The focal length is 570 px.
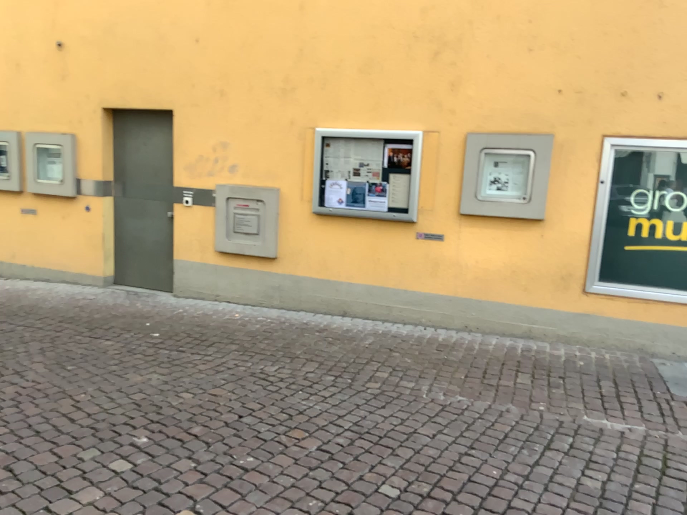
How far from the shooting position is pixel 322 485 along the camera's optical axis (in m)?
2.62

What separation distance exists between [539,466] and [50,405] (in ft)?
9.07

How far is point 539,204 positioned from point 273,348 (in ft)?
8.64

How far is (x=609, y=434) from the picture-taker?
3312 millimetres

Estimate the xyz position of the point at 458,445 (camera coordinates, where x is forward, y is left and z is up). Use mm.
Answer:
(3100, -663, -1027)

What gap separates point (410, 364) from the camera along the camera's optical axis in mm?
4449

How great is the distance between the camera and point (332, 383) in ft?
13.1

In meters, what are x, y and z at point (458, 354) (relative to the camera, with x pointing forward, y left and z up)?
(4.72, -1.01, -0.80)

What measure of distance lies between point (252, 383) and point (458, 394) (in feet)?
4.66

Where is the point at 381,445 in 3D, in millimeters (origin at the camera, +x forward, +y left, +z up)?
(3059, -233, -1014)

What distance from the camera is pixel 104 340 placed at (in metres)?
4.91

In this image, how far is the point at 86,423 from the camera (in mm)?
3104

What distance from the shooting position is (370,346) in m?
4.97

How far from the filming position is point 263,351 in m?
4.77

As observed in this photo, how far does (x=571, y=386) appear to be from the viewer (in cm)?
402

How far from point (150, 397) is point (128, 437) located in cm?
61

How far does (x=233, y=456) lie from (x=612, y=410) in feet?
7.97
